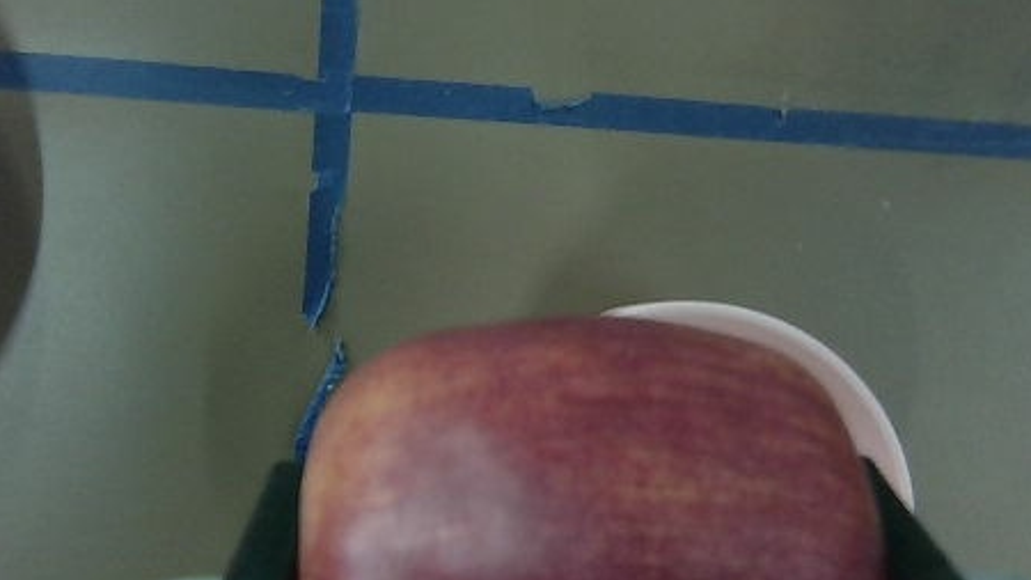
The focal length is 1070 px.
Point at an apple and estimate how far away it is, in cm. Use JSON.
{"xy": [592, 553], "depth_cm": 11.0}
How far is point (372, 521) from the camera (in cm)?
11.7
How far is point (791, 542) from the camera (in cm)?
11.4
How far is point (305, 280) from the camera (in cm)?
29.4
